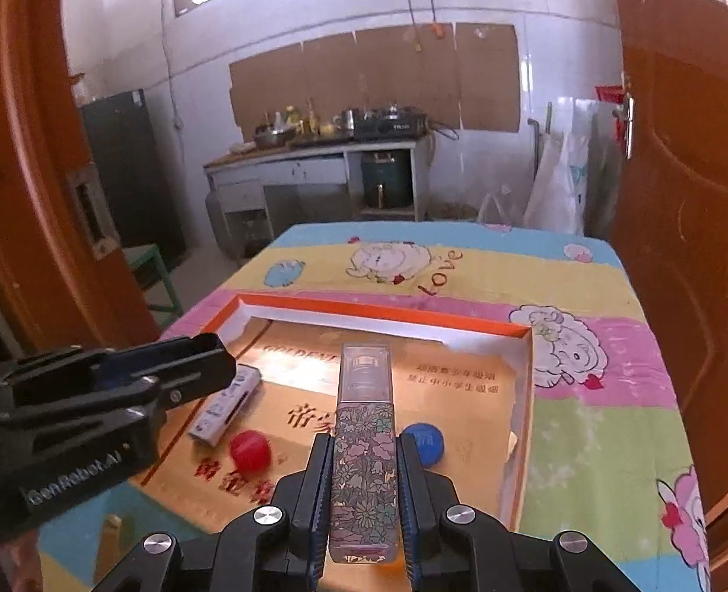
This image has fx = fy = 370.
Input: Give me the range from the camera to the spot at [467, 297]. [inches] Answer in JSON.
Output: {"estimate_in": 15.2}
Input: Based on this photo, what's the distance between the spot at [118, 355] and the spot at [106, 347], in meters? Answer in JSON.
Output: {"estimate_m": 0.247}
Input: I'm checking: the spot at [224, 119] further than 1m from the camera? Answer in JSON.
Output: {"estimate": true}
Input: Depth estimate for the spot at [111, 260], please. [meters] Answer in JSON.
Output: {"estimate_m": 0.333}
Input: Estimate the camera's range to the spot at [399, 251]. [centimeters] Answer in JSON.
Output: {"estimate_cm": 49.7}
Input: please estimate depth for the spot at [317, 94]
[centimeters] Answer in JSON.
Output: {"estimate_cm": 202.4}
